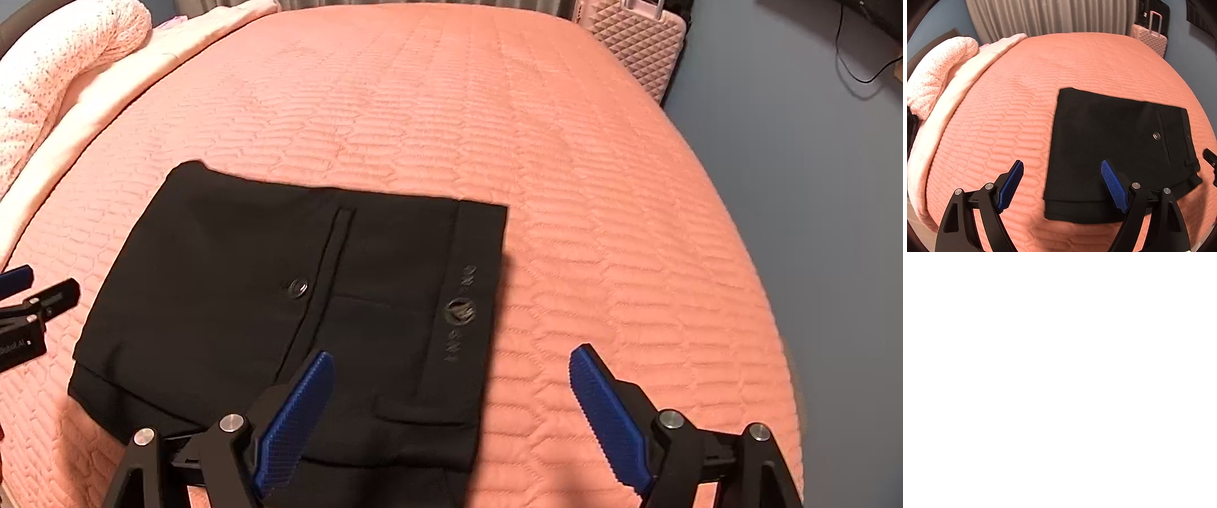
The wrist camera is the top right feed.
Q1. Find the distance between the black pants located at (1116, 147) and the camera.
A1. 19.7 cm

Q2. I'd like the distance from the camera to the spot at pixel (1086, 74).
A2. 38.3 cm

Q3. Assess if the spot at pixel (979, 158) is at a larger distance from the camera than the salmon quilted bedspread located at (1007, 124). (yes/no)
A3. No

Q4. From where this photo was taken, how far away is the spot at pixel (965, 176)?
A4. 21.3 cm

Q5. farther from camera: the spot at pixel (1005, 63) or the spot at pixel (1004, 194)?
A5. The spot at pixel (1005, 63)

